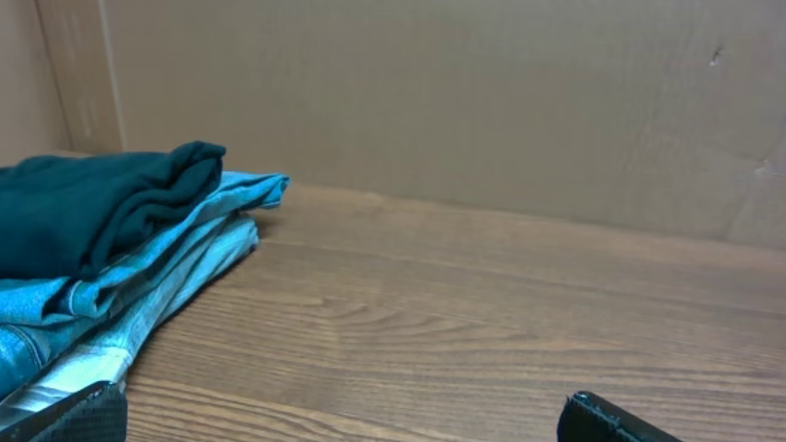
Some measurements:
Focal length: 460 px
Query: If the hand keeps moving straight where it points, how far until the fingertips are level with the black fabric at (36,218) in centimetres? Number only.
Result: 16.8
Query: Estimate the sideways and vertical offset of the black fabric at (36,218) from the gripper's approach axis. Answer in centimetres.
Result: left by 17.6 and down by 2.7
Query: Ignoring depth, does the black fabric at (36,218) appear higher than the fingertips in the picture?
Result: yes
